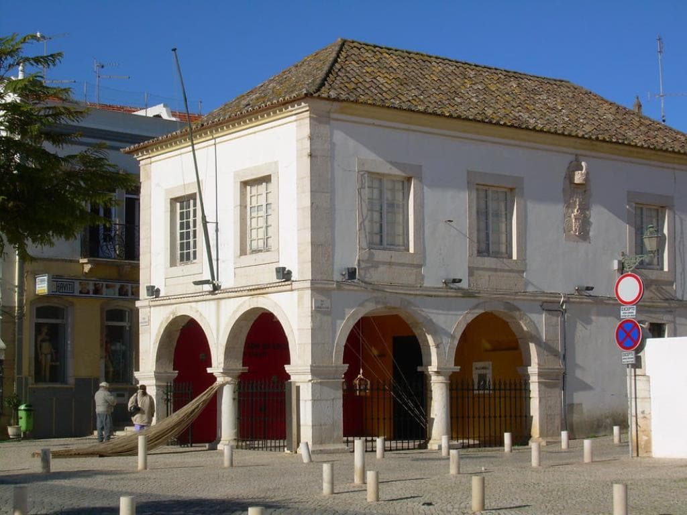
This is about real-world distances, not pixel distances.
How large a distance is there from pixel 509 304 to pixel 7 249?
12093 mm

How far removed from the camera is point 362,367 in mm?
28609

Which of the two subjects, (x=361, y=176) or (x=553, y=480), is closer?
(x=553, y=480)

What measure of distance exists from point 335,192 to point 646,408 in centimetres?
709

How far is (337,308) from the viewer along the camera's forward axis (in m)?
23.2

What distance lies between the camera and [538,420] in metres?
25.4

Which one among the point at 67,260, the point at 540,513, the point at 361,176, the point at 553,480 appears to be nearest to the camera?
the point at 540,513

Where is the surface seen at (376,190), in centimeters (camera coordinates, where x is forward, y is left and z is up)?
(2411, -65, 130)

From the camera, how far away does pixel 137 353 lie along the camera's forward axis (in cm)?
3194

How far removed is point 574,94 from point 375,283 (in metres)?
8.96

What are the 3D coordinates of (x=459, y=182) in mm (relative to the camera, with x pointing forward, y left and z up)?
(25094, -2340, 1526)

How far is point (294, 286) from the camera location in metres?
23.1

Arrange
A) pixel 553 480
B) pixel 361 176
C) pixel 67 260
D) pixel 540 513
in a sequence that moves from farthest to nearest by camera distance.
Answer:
pixel 67 260, pixel 361 176, pixel 553 480, pixel 540 513

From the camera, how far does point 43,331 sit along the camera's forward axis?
30203mm

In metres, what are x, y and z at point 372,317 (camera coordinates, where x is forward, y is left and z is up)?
(28.33, -0.67, -1.37)

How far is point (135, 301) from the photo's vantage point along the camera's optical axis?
31031 mm

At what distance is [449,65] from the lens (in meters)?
28.0

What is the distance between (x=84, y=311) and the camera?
1212 inches

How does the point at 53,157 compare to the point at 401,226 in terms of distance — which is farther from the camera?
the point at 401,226

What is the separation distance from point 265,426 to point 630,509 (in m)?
12.0

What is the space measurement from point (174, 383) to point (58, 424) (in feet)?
13.8

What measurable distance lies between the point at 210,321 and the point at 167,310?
155cm
